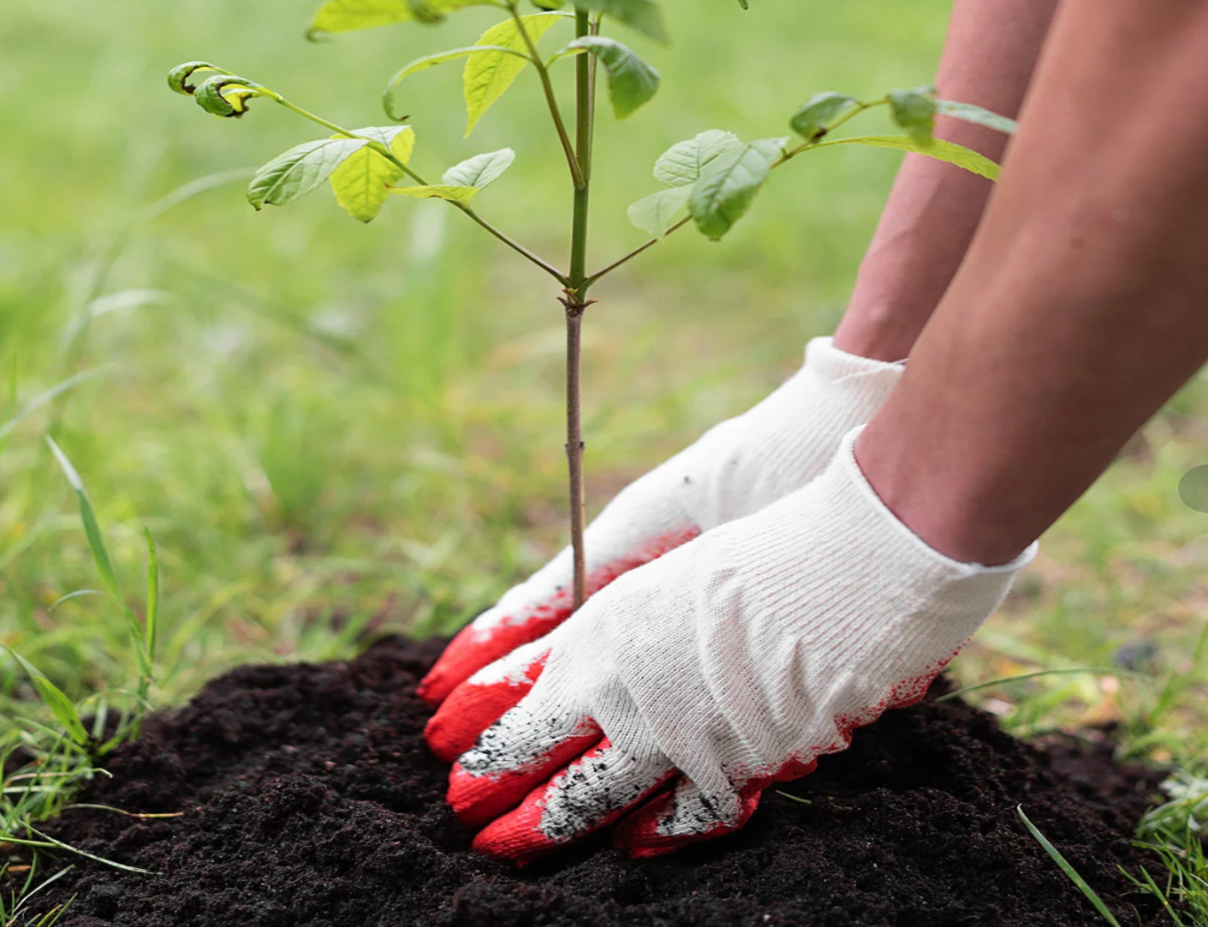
### Depth of the white glove located at [714, 673] from the viewer (inches)?
The camera depth at the white glove located at [714, 673] is 19.2 in.

### How far into the scene is the green leaf located at [928, 150], counting from the camera (inches)?
The camera is separated from the green leaf located at [928, 150] by 17.1 in.

### Can you tell how far the plant stem located at [576, 300] is from the camera (inches)?
Measured from the camera, the plant stem located at [576, 300] is 18.9 in away.

### Estimate the distance that separates the white glove located at [714, 673] and the plant stem located at [576, 300]. Use inches.
The real-world distance between the white glove located at [714, 673] and the plant stem located at [576, 300] is approximately 5.0 in.

